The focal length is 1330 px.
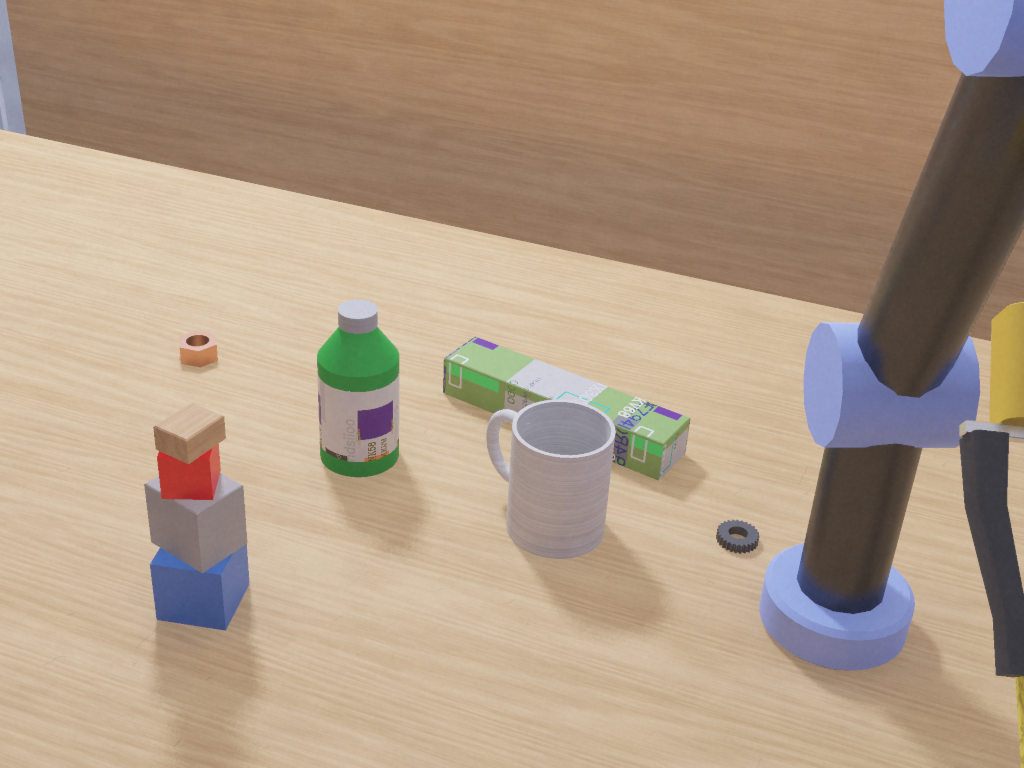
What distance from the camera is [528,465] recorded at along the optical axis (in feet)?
3.09

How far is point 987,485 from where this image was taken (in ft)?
1.92

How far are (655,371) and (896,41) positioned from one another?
0.46 meters

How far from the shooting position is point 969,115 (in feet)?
2.12

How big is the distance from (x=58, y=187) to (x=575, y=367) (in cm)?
65.5

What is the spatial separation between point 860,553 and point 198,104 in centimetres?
116.8

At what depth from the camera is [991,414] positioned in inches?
24.06

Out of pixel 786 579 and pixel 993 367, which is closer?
pixel 993 367

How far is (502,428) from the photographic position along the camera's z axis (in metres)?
1.11

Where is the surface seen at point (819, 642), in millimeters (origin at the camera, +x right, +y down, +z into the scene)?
(204, 171, 879)

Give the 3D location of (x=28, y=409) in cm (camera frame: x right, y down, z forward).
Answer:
(-40.2, 2.1, 110.4)

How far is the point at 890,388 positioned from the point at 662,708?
252 millimetres

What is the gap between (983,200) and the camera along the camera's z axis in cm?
66.8

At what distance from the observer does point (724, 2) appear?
55.63 inches

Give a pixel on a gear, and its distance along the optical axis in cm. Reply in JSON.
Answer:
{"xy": [735, 542], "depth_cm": 98.9}

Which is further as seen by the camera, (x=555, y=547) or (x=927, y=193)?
(x=555, y=547)

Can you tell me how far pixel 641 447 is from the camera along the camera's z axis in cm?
105.7

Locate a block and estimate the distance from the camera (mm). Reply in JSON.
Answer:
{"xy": [189, 433], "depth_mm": 824}

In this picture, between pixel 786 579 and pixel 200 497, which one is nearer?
pixel 200 497
